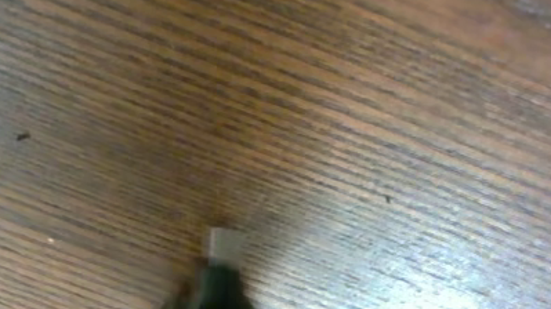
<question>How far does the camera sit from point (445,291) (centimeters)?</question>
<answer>It's 9.9 centimeters away.</answer>
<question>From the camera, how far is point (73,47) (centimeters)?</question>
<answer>Approximately 7.7 centimeters.</answer>
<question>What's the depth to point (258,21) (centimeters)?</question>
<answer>It's about 7.7 centimeters away.</answer>
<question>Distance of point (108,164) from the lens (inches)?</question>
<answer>I'd estimate 3.3 inches.</answer>
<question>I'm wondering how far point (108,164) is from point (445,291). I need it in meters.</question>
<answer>Close to 0.074 meters.</answer>
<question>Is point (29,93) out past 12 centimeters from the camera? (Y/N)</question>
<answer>N</answer>
